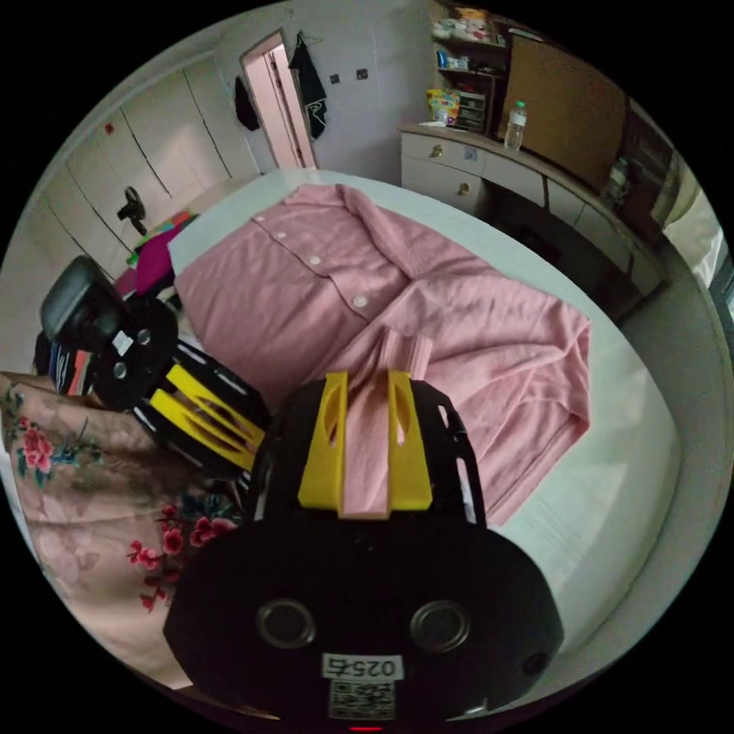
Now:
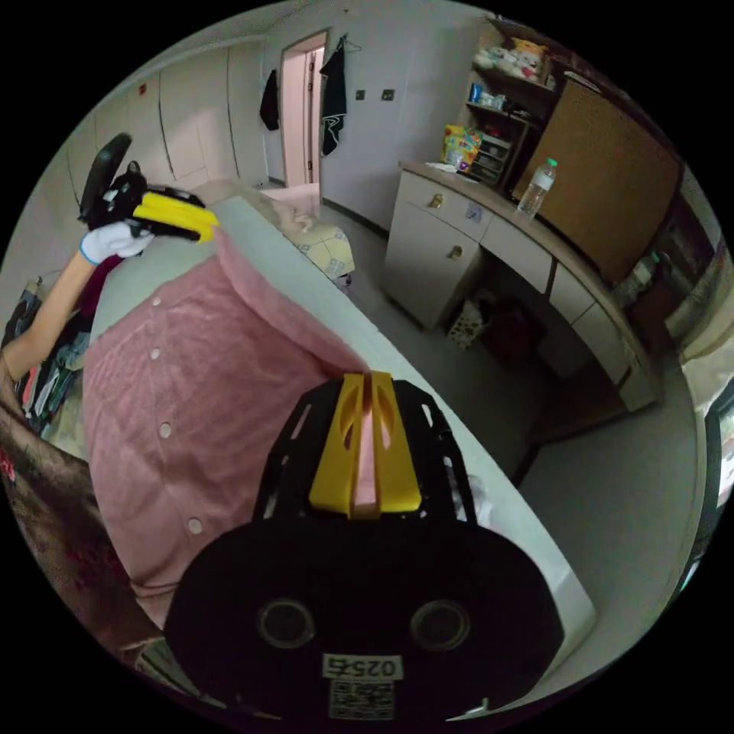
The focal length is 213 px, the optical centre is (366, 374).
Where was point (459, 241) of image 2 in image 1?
[464, 179]
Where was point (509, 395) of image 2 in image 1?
hidden
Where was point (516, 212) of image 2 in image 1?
[504, 148]
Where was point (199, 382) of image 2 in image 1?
[332, 236]
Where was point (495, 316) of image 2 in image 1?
hidden
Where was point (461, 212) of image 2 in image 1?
[460, 155]
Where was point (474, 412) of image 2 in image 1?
hidden
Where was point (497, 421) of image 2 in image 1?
hidden
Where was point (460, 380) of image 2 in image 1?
hidden
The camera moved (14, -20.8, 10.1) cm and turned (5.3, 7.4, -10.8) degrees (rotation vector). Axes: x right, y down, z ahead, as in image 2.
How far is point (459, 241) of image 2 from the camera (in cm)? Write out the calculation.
Match in image 1: (464, 179)
Lens distortion: too large to triangulate
Estimated depth ≈ 72.7 cm
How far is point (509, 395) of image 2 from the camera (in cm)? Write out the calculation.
Match in image 1: hidden, so can't triangulate
Estimated depth ≈ 117.7 cm
